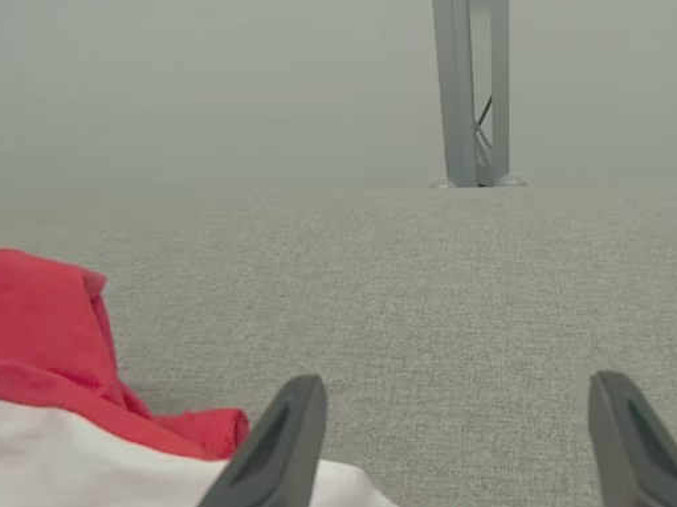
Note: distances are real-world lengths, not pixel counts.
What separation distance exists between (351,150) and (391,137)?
0.047 m

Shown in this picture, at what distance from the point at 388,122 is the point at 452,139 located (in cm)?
7.0

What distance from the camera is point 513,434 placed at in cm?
22.5

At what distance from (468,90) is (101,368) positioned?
570mm

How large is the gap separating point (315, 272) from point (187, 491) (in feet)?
0.648

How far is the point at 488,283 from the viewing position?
1.029 feet

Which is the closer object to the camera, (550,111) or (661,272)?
(661,272)

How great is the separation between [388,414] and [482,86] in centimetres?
51.8

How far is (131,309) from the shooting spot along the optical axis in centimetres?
33.6

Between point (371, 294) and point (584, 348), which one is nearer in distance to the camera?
point (584, 348)

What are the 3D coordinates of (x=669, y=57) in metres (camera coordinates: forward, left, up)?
(0.617, -0.320, 0.193)

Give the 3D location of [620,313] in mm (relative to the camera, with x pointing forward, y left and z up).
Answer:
(278, -126, -26)

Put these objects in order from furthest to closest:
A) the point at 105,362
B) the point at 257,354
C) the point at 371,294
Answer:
the point at 371,294
the point at 257,354
the point at 105,362

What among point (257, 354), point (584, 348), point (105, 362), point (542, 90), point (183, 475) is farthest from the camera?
point (542, 90)

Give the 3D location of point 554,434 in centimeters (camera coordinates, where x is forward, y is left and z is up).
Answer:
(22.2, -7.7, -6.5)

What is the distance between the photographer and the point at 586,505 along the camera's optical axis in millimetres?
194

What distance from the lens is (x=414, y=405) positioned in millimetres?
246

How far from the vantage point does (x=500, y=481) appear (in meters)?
0.208

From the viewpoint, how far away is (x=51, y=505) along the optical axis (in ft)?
0.537

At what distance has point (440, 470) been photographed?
0.217m

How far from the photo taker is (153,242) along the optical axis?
403mm

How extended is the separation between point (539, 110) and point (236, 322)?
1.587 ft

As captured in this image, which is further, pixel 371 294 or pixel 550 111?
pixel 550 111
